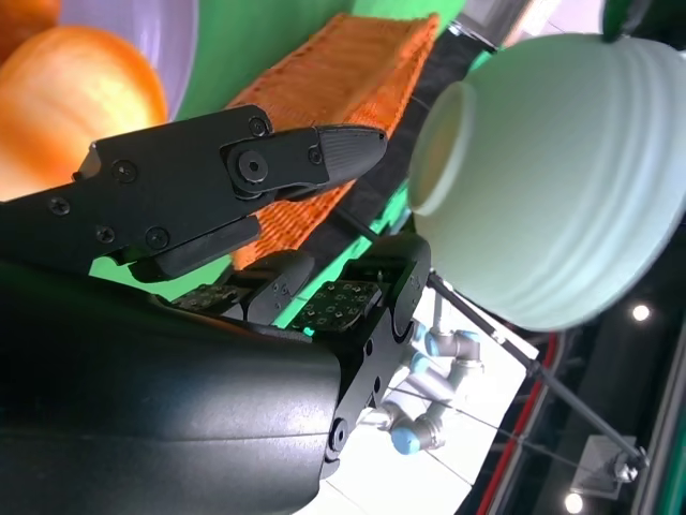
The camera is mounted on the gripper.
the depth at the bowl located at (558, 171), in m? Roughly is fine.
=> 0.25 m
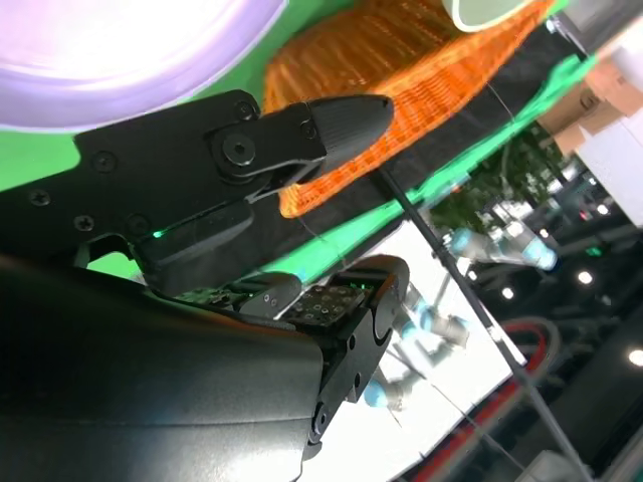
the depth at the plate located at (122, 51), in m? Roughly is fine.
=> 0.20 m
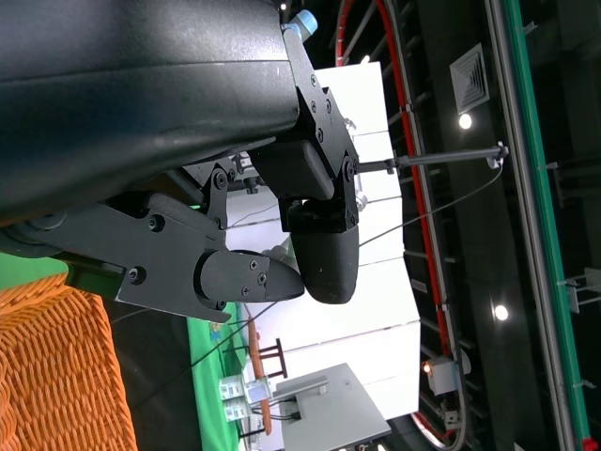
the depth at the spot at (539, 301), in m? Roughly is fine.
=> 2.52 m
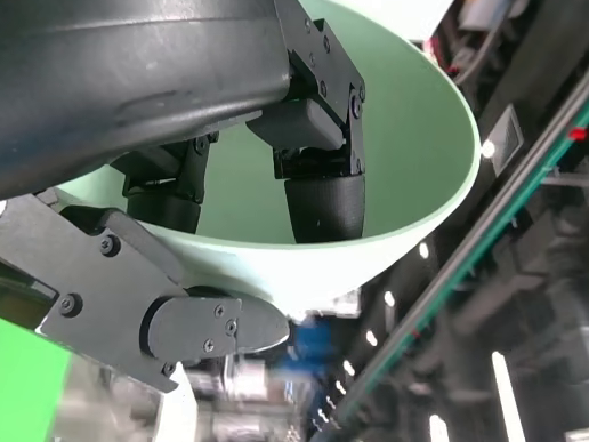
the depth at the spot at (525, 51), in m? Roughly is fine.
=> 3.65 m
